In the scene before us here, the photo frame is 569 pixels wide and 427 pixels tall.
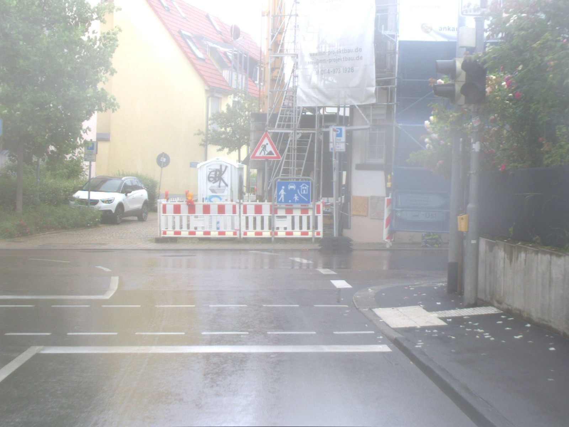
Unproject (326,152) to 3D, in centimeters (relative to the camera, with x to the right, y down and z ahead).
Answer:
(111, -158, 3194)

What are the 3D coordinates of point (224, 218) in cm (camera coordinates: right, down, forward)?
(-156, 13, 3191)

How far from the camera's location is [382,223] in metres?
31.7

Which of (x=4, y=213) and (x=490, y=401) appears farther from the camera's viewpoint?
(x=4, y=213)

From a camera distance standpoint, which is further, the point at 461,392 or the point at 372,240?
the point at 372,240

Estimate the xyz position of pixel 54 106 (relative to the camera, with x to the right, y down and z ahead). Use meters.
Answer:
(-6.58, -3.02, 34.72)

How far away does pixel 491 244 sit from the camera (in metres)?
15.2

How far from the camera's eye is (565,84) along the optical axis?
36.3 feet

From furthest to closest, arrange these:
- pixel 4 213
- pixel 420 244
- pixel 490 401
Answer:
pixel 4 213 → pixel 420 244 → pixel 490 401

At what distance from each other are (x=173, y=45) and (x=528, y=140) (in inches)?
1707

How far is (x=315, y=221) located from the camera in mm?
36860

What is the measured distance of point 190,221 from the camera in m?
36.5

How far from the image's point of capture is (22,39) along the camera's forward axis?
35.3 meters

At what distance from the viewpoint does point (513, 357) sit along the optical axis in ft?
34.5

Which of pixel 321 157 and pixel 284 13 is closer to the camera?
pixel 321 157

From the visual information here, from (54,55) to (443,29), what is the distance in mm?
11838

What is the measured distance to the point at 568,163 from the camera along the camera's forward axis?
532 inches

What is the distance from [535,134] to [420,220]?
16.0 metres

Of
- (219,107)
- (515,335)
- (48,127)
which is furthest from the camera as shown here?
(219,107)

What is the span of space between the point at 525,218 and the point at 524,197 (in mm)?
287

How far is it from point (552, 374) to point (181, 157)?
48.7m

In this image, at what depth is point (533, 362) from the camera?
10197mm

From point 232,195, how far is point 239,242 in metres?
1.53
